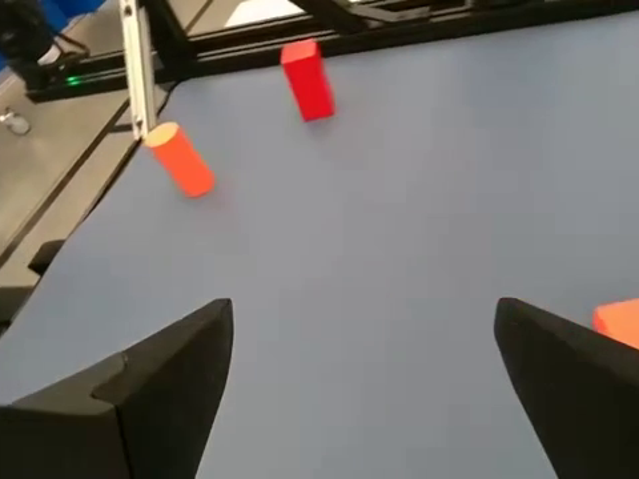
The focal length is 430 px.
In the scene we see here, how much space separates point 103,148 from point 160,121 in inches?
84.42

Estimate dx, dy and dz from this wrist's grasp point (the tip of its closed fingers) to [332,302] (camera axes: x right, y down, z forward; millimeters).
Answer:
(-3, 20, 159)

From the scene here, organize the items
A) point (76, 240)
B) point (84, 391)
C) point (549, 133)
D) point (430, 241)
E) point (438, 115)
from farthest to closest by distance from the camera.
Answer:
1. point (76, 240)
2. point (438, 115)
3. point (549, 133)
4. point (430, 241)
5. point (84, 391)

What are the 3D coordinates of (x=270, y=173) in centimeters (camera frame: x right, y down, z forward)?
(-4.1, -5.5, 36.3)

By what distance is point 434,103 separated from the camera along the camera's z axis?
0.35 metres

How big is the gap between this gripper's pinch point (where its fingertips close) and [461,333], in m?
0.14

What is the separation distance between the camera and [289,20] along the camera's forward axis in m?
0.48

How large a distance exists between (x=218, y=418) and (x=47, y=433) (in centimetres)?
21.7

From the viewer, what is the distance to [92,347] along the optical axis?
11.94 inches

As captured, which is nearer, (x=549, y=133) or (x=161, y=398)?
(x=161, y=398)

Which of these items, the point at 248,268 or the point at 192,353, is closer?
the point at 192,353

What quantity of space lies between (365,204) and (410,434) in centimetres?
15.8

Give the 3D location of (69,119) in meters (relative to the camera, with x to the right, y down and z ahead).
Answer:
(-1.564, -0.755, 2.696)

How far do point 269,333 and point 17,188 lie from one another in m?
2.66

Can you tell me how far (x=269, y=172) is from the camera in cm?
36.5

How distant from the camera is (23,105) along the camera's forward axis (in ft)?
9.88

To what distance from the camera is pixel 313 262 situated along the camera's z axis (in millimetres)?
292

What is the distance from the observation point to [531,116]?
313mm

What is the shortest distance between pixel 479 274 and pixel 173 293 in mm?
210

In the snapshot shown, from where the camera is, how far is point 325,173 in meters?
0.34

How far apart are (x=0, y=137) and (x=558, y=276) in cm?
348.7

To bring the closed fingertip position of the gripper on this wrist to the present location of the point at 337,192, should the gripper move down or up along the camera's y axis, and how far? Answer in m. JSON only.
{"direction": "up", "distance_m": 0.055}

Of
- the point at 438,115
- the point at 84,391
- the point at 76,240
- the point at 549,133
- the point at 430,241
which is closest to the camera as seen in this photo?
the point at 84,391

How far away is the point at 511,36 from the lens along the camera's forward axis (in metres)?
0.38

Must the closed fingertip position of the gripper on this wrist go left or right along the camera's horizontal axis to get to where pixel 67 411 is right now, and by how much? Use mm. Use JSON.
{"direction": "left", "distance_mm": 43}

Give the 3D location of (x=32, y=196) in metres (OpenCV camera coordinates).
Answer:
(-1.505, -0.227, 2.254)

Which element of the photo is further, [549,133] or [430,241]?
[549,133]
